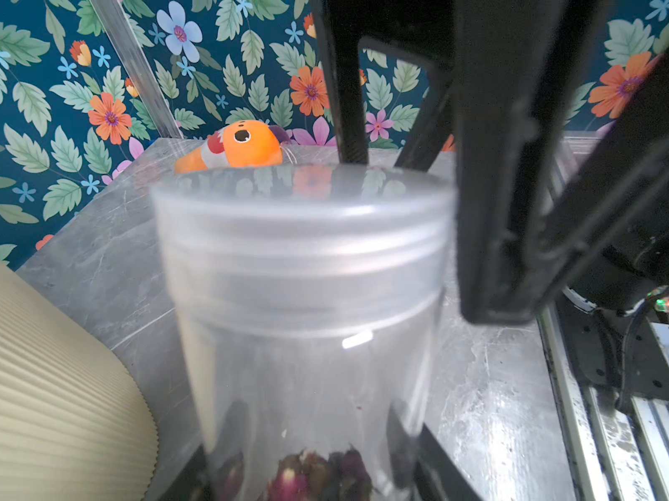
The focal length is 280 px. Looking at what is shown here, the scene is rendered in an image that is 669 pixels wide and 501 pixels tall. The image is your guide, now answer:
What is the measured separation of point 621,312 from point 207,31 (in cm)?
70.5

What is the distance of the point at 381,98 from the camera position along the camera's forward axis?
53.0 centimetres

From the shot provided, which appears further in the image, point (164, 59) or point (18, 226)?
point (164, 59)

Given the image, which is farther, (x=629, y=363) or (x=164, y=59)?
(x=164, y=59)

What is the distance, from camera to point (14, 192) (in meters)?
0.42

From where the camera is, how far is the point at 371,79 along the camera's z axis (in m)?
0.51

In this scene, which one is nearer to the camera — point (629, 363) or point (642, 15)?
point (629, 363)

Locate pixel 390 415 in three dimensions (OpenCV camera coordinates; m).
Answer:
(0.012, 0.033, 0.061)

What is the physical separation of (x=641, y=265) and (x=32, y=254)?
749 mm

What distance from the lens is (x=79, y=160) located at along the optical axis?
502 mm

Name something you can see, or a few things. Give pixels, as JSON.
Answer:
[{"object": "plain clear jar", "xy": [305, 347]}, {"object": "clear screw lid", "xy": [300, 243]}]

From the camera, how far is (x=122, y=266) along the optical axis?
398 millimetres

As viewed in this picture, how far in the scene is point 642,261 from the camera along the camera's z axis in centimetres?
21.6

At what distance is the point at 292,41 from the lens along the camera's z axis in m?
0.49

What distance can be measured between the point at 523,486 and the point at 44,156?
74.7 cm

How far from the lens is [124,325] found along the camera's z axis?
0.34 metres

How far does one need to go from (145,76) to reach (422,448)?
771 mm

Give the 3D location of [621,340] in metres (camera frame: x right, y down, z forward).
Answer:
(0.263, 0.078, 0.267)
